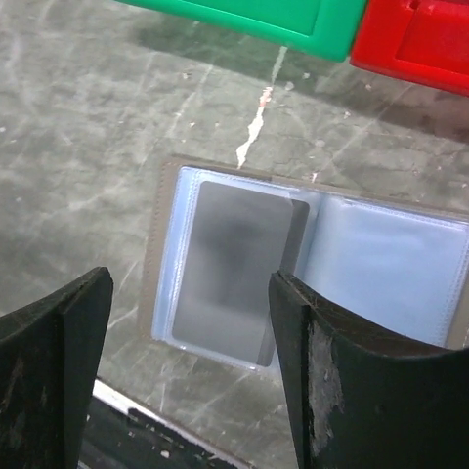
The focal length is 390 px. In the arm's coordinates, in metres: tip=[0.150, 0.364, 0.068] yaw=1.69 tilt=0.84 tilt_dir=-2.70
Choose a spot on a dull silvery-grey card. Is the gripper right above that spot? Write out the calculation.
Dull silvery-grey card: at (232, 274)
Where the gripper would land: (234, 254)
Offset right in the image ≈ -0.001 m
Offset up in the image ≈ -0.011 m
Image right, in the arm's axes = (cos(yaw), sin(yaw)) = (cos(1.69), sin(1.69)) = (-0.119, 0.993)
Image up, in the arm's axes = (-sin(yaw), cos(yaw)) = (-0.993, -0.119)
Move = offset right × image right + offset up × image up = -0.001 × (-0.119, 0.993) + (-0.011) × (-0.993, -0.119) = (0.011, 0.000) m
New position = tip + move = (0.150, 0.364) + (0.011, 0.000) = (0.161, 0.364) m
Distance to move = √(0.011² + 0.000²) = 0.011 m
Lined up (within 0.02 m)? 0.011 < 0.02, so yes
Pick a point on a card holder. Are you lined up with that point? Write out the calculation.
Card holder: at (393, 269)
Where the gripper would land: (234, 254)
Offset right in the image ≈ 0.076 m
Offset up in the image ≈ -0.003 m
Image right, in the arm's axes = (cos(yaw), sin(yaw)) = (cos(1.69), sin(1.69)) = (-0.119, 0.993)
Image up, in the arm's axes = (-sin(yaw), cos(yaw)) = (-0.993, -0.119)
Move = offset right × image right + offset up × image up = 0.076 × (-0.119, 0.993) + (-0.003) × (-0.993, -0.119) = (-0.006, 0.076) m
New position = tip + move = (0.150, 0.364) + (-0.006, 0.076) = (0.144, 0.440) m
Distance to move = √((-0.006)² + 0.076²) = 0.076 m
Lined up (within 0.02 m)? 0.076 ≥ 0.02, so no
